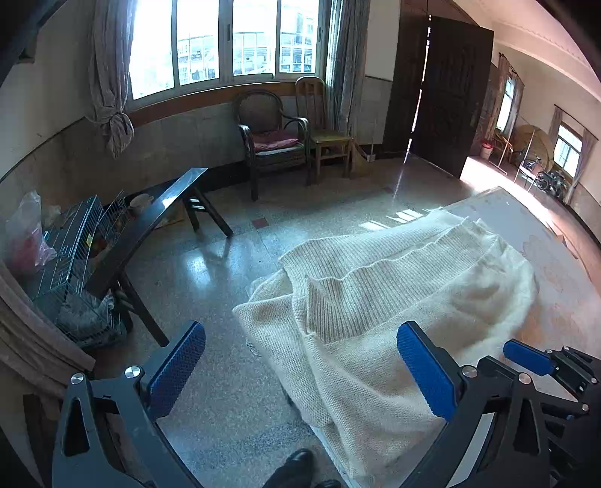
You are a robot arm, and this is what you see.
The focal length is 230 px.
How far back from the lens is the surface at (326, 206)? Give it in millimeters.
1854 mm
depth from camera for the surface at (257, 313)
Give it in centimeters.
24.3 cm
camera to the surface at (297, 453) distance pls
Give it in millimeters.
685 mm
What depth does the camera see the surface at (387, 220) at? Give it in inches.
69.5 in
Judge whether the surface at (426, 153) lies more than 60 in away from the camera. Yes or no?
yes
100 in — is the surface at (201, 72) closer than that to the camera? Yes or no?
yes
